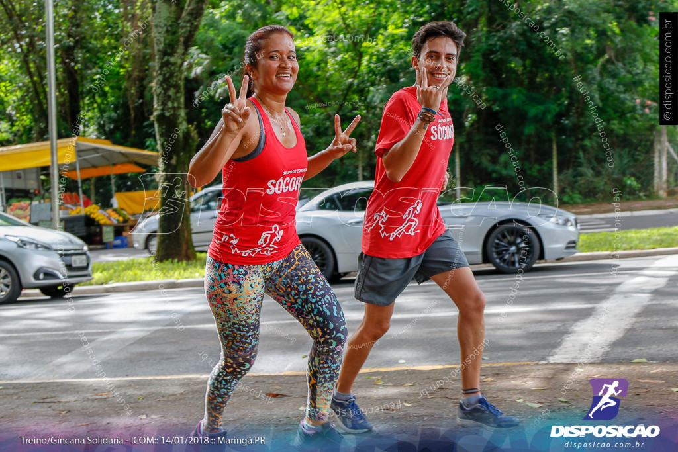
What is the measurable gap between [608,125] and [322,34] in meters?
13.9

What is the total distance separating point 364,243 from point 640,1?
14.4 meters

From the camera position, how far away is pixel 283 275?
2898mm

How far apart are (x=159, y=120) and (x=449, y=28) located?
8.84 meters

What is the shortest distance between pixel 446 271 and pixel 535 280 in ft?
18.5

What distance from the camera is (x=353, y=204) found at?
948cm

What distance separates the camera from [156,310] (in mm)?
7984

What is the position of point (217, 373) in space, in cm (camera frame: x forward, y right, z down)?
(298, -55, 67)

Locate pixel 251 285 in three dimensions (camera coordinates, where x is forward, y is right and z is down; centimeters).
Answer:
(280, -37, 25)

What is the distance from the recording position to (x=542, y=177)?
16.9 m

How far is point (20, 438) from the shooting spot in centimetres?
345

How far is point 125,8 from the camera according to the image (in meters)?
14.7

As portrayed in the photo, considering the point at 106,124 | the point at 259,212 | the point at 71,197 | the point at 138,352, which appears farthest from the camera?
the point at 106,124

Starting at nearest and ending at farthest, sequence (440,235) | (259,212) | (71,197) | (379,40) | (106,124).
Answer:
(259,212), (440,235), (379,40), (71,197), (106,124)

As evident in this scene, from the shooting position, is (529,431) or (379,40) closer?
(529,431)

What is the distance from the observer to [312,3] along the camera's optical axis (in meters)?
9.70

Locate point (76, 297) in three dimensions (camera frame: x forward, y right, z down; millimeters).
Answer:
(10016, -3994, 1088)

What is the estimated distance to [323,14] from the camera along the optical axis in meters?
8.49

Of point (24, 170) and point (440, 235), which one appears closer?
point (440, 235)

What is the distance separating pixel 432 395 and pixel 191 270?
7.82m

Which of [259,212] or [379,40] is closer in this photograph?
[259,212]

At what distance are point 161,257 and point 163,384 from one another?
7781 mm

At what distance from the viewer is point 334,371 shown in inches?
117
